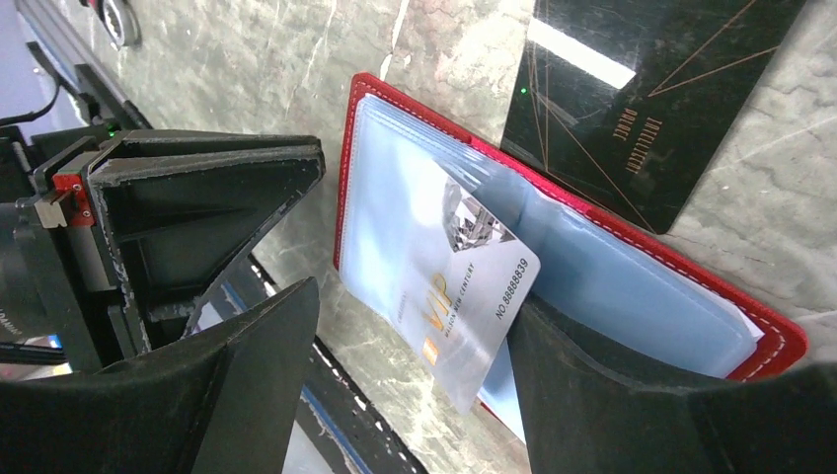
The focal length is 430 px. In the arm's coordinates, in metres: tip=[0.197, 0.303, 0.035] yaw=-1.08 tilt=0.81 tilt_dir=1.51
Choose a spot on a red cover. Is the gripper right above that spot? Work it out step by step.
Red cover: pixel (783, 345)
Going straight down, the gripper lands at: (431, 275)
Offset right in the picture ≈ 0.098 m
Offset up in the picture ≈ 0.016 m (measured in the arm's xy plane; from this camera angle, the point appears below the landing spot)
Picture right, in the arm's axes = (cos(yaw), sin(yaw)) = (cos(-1.08), sin(-1.08)) = (0.471, -0.882)
Picture up, in the arm's axes = (-sin(yaw), cos(yaw)) = (0.882, 0.471)
Move = offset right × picture right + offset up × picture up = 0.098 × (0.471, -0.882) + 0.016 × (0.882, 0.471) = (0.060, -0.079) m
New position = tip + move = (0.197, 0.303) + (0.060, -0.079) = (0.257, 0.224) m
Length of the move = √(0.060² + (-0.079)²) = 0.099 m
Lined up (within 0.02 m)? 0.099 ≥ 0.02, so no
